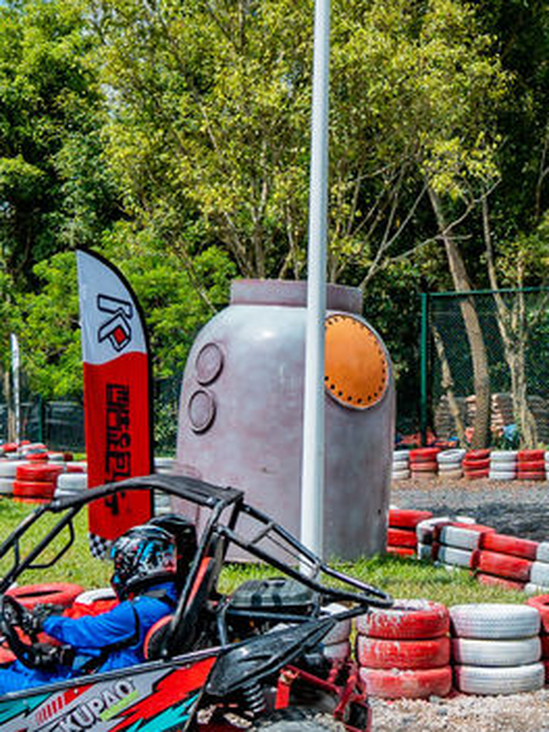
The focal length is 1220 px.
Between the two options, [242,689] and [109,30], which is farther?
[109,30]

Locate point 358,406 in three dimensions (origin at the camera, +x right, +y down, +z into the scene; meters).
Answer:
(0.76, 0.36, 11.30)

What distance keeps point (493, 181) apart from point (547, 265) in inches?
170

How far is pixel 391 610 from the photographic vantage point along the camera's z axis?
25.6ft

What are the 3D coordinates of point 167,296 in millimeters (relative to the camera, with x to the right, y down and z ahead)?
(-2214, -1445, 24917)

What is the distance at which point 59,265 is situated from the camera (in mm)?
26067

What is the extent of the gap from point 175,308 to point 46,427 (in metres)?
7.21

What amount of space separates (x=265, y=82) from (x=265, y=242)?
8.55 feet

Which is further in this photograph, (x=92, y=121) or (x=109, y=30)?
(x=92, y=121)

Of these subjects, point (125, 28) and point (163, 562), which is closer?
point (163, 562)

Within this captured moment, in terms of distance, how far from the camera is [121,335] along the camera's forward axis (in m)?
10.5

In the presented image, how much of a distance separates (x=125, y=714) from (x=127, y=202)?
14180 mm

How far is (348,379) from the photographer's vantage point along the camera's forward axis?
1127 centimetres

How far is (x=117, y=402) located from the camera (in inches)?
410

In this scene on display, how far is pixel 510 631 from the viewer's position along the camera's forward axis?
26.0ft

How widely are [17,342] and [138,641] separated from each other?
2081 cm

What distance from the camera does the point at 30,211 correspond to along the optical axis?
31.6 m

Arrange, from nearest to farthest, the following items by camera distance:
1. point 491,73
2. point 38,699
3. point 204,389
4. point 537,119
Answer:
point 38,699, point 204,389, point 491,73, point 537,119

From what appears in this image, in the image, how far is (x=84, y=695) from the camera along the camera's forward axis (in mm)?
5629

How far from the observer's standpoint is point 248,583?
244 inches

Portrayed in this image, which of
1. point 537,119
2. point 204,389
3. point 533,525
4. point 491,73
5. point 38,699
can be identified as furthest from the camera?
point 537,119

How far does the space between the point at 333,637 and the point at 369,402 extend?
4029 millimetres

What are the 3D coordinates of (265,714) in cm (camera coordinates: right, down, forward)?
(-5, 160, 577)
